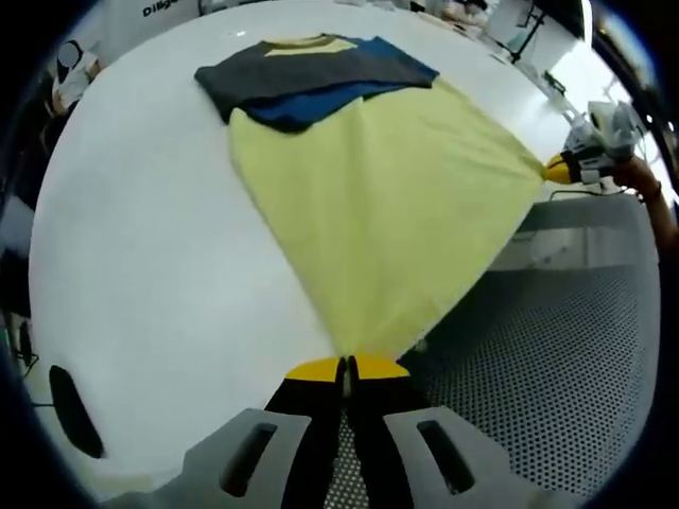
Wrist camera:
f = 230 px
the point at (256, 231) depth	0.135 metres
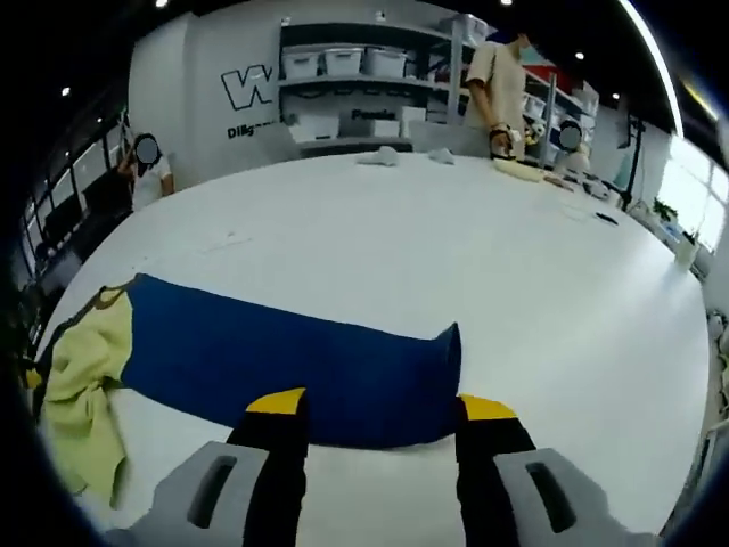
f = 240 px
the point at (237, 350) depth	0.164 metres
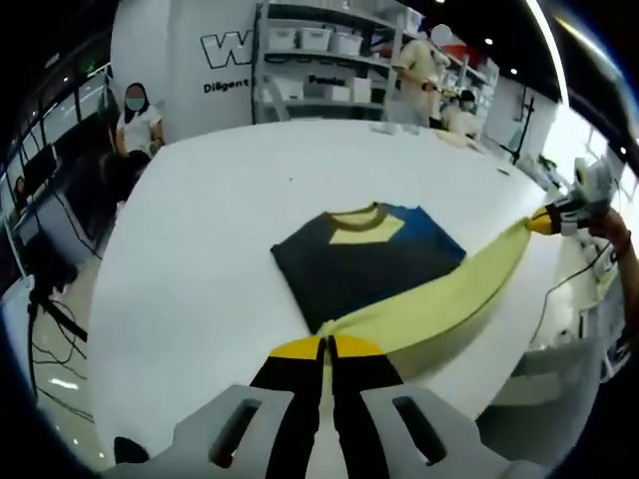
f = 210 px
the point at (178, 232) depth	0.338 metres
